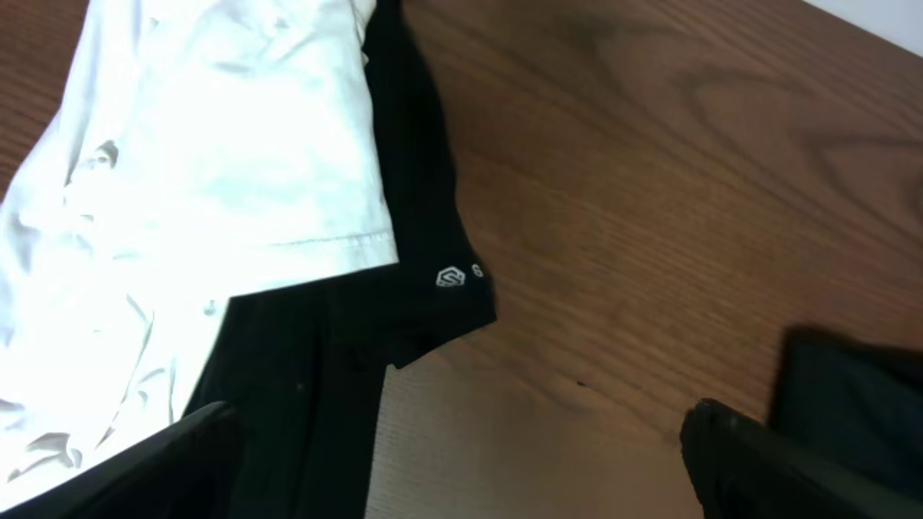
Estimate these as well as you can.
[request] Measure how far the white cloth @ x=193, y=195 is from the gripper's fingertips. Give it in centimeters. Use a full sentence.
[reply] The Euclidean distance from the gripper fingertips to the white cloth is 24.6 cm.
